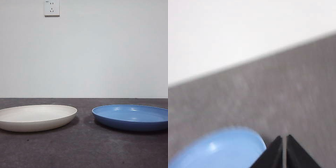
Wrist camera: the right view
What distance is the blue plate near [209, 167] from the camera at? About 35.6 centimeters.
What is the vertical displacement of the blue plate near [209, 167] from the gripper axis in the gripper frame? Jog 17.6 centimeters down.
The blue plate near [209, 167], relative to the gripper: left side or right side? Hmm, left.
